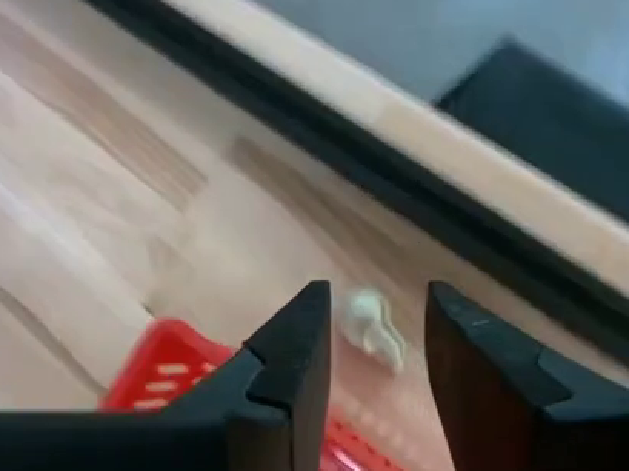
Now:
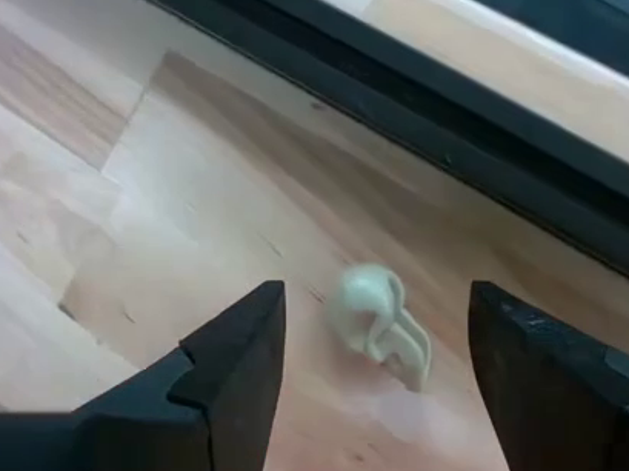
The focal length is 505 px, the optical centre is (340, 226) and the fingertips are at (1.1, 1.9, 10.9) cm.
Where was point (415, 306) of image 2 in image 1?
[395, 318]
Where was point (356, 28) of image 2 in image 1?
[365, 136]
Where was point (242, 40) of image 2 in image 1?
[290, 133]
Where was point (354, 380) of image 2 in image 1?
[351, 366]
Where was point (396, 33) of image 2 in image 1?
[391, 141]
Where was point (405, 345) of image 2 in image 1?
[387, 343]
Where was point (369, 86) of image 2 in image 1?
[373, 175]
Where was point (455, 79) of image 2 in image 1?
[427, 173]
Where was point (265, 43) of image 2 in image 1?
[308, 140]
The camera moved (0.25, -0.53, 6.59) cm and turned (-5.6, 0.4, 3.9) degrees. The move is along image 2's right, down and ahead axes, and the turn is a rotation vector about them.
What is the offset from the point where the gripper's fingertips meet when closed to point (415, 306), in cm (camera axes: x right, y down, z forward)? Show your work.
Match in image 1: (395, 318)
Lens distortion: small
Corrected for the turn = (395, 318) rotated by (5.6, -0.4, -3.9) degrees = (395, 264)
Parallax in y = 264 − 306 = -42 px
Pixels from centre = 264 − 226 = 38 px
Depth = (focal length × move down − pixels from centre × move ahead) / parallax = (505 × (-0.53) − 38 × 6.59) / (-42) = (-267.65 − 250.42) / (-42) = -518.07 / (-42) = 12.3 cm
Right of the camera = (x − centre x) × depth / focal length = (415 − 340) × 12.3 / 505 = 1.8 cm
Down from the camera = (y − centre y) × depth / focal length = (306 − 226) × 12.3 / 505 = 1.9 cm
Offset = (right, down, depth) − fingertips = (1.8, 1.9, 12.3) − (1.1, 1.9, 10.9) = (0.7, 0.0, 1.4) cm
Would closing now pinch that exact spot? maybe
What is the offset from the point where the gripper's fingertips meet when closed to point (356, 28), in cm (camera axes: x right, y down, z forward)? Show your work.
Match in image 1: (365, 136)
Lens distortion: small
Corrected for the turn = (365, 136) rotated by (5.6, -0.4, -3.9) degrees = (354, 83)
Parallax in y = 83 − 28 = 55 px
Pixels from centre = 83 − 226 = -143 px
Depth = (focal length × move down − pixels from centre × move ahead) / parallax = (505 × (-0.53) − (-143) × 6.59) / 55 = (-267.65 − (-942.37)) / 55 = 674.72 / 55 = 12.3 cm
Right of the camera = (x − centre x) × depth / focal length = (356 − 340) × 12.3 / 505 = 0.4 cm
Down from the camera = (y − centre y) × depth / focal length = (28 − 226) × 12.3 / 505 = -4.8 cm
Offset = (right, down, depth) − fingertips = (0.4, -4.8, 12.3) − (1.1, 1.9, 10.9) = (-0.7, -6.7, 1.4) cm
Would closing now pinch that exact spot? no
